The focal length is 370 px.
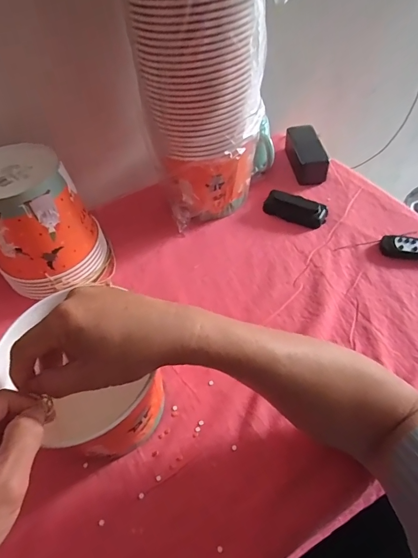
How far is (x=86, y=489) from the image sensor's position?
1.307 feet

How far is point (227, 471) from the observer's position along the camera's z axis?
1.360 ft

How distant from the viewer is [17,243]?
0.489 metres

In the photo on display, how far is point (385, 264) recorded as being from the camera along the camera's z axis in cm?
57.1

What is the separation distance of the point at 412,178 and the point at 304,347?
1.218 m

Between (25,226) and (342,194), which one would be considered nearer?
(25,226)

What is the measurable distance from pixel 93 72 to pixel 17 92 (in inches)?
5.30

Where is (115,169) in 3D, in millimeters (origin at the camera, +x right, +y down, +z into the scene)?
(-181, -210, 710)

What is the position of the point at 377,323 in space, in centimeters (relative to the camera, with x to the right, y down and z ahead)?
(23.3, 6.2, 50.7)

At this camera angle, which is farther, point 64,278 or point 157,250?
point 157,250

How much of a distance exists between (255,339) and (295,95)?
3.491ft

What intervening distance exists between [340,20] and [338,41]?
4.4 cm

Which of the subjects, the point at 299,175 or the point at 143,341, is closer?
the point at 143,341

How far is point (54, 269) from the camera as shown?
52.6 cm

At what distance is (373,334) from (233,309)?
19.3 centimetres

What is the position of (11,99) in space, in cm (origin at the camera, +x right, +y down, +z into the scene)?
(-34.4, -31.2, 64.1)

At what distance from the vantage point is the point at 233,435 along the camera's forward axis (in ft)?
1.400

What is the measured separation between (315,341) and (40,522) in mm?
334

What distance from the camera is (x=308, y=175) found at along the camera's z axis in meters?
0.679

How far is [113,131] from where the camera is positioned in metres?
0.689

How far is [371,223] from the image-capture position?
0.621 meters

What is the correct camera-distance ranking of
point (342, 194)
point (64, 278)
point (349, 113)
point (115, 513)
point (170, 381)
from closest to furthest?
1. point (115, 513)
2. point (170, 381)
3. point (64, 278)
4. point (342, 194)
5. point (349, 113)

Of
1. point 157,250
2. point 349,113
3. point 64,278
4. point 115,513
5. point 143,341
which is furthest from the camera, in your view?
point 349,113
